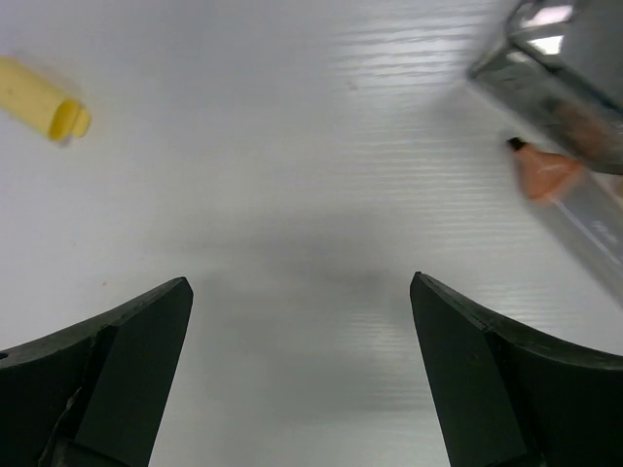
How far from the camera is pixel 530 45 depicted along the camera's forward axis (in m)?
0.164

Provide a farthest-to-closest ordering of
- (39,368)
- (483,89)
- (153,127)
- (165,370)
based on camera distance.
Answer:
(153,127) → (483,89) → (165,370) → (39,368)

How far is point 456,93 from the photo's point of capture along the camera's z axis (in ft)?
0.564

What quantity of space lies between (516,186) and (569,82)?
48mm

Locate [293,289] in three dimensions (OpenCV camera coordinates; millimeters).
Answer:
(-10, 27, 200)

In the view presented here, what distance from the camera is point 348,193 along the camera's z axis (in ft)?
0.612

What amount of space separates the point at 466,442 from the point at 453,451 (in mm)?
13

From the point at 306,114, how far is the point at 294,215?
0.049 metres

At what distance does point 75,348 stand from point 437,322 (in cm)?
9.8

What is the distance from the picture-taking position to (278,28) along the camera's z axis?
0.577 feet

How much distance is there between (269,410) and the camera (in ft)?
0.706

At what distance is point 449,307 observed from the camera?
4.31 inches

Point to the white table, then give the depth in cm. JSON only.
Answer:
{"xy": [292, 156], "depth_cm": 18.6}

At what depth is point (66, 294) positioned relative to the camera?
0.217 meters

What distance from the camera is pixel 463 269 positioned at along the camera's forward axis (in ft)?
0.612

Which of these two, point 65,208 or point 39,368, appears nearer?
point 39,368

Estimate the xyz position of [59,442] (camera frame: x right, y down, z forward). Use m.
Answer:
(-0.049, 0.040, 0.074)

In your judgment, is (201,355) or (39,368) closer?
(39,368)

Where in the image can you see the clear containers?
[569,68]
